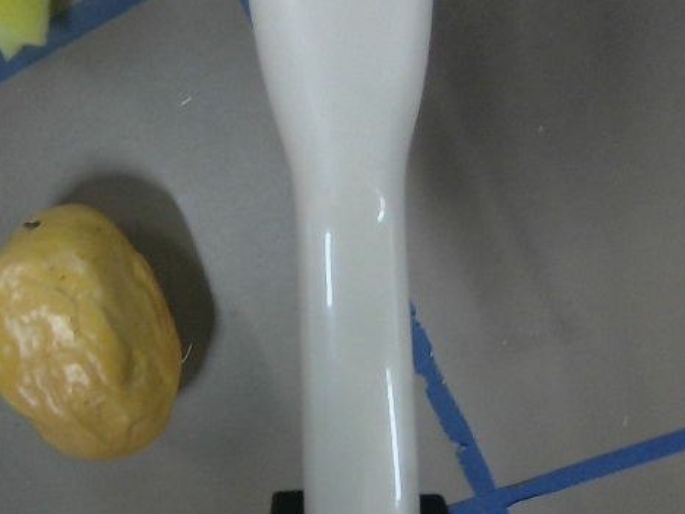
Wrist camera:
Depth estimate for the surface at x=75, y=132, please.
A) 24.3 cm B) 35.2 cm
A
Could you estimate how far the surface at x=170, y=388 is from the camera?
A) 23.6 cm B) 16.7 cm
A
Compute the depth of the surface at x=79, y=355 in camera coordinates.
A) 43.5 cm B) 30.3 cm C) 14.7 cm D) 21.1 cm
D
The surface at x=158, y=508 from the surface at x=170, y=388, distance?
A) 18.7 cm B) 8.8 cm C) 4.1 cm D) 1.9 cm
B
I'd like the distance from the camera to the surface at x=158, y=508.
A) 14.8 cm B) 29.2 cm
B
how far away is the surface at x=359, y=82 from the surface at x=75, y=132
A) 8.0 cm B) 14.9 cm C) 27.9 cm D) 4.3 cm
B
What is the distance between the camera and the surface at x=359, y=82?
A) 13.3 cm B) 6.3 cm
A
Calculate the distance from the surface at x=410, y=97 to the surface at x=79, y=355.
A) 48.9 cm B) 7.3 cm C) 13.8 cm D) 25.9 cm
C
